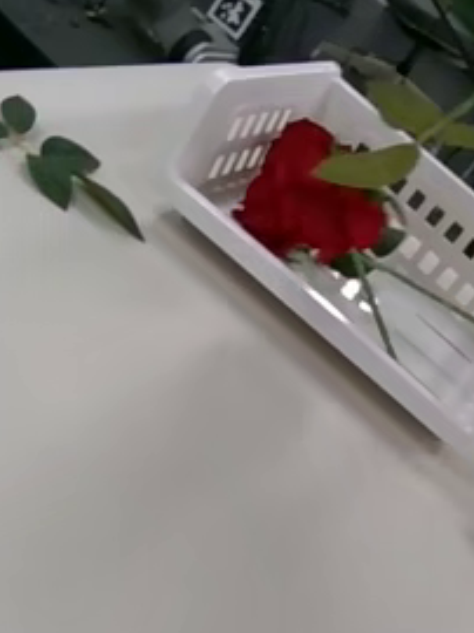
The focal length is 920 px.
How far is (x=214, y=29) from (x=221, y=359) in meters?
1.854

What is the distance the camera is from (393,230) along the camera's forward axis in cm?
88.9

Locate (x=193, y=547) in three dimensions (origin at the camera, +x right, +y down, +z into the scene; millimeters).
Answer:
(-25, 133, 521)

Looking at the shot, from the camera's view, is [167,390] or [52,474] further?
[167,390]

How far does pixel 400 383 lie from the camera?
28.36 inches

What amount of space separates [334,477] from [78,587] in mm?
233

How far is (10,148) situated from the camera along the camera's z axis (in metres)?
0.749

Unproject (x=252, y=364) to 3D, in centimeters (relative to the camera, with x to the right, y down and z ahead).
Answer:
(1.2, 3.7, 69.7)

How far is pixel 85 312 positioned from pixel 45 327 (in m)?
0.040

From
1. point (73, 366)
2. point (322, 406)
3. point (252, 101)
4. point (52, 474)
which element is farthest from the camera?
point (252, 101)

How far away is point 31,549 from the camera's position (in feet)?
1.529

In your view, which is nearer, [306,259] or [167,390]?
[167,390]

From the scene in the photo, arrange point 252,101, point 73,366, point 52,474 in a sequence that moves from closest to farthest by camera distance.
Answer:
point 52,474, point 73,366, point 252,101

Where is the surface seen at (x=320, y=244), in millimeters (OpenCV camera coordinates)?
(72, -60, 803)

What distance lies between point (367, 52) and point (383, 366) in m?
3.588

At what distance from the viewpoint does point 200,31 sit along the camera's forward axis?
2392mm

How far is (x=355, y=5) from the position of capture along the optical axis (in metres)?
4.883

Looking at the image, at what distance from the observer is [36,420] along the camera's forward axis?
0.538 metres

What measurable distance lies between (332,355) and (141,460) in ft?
0.840

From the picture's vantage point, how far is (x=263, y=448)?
62.5 centimetres

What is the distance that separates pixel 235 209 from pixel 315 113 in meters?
0.186

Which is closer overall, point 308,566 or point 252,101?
point 308,566

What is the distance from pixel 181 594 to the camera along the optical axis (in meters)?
0.491
